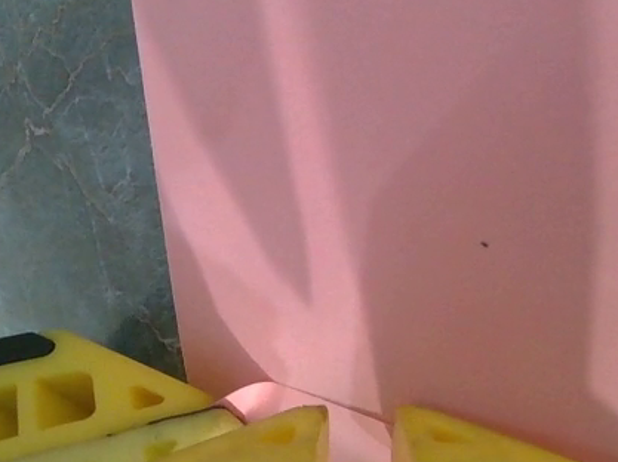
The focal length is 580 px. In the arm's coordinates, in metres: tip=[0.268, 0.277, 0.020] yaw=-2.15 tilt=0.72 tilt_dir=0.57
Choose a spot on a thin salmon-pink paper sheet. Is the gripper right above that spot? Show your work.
Thin salmon-pink paper sheet: at (457, 101)
Going straight down, the gripper lands at: (379, 424)
Offset right in the picture ≈ 0.014 m
Offset up in the picture ≈ 0.052 m
Picture right, in the arm's axes = (cos(yaw), sin(yaw)) = (cos(-2.15), sin(-2.15)) = (-0.547, -0.837)
Picture up, in the arm's axes = (-sin(yaw), cos(yaw)) = (0.837, -0.547)
Move = offset right · picture right + offset up · picture up = 0.014 · (-0.547, -0.837) + 0.052 · (0.837, -0.547) = (0.036, -0.040) m
Goal = tip + move = (0.268, 0.277) + (0.036, -0.040) = (0.304, 0.237) m
Distance to move = √(0.036² + (-0.040)²) = 0.054 m
Lined up (within 0.02 m)? 0.054 ≥ 0.02, so no
